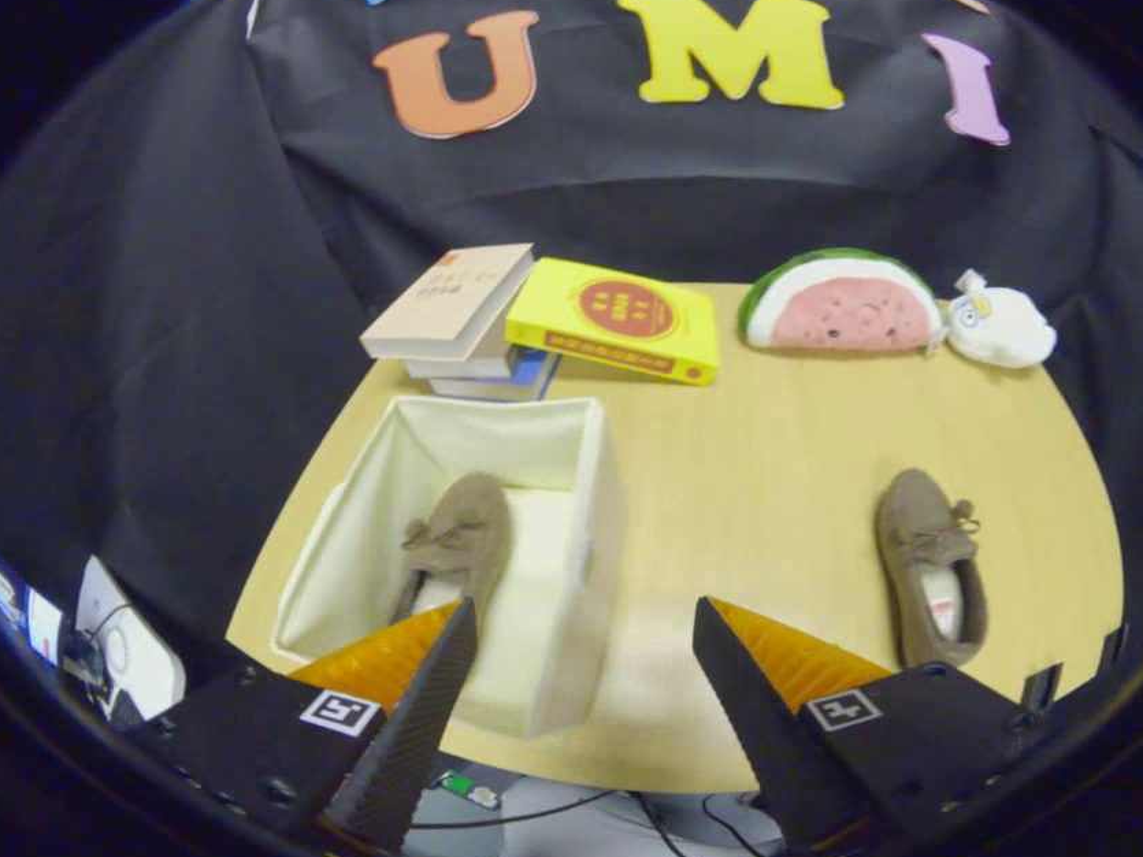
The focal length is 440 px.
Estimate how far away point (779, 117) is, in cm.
54.8
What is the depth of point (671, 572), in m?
0.365
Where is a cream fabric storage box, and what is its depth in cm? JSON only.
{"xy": [538, 445], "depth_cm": 37.6}
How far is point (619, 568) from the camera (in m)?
0.375
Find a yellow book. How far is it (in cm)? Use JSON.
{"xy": [605, 315], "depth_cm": 55.2}
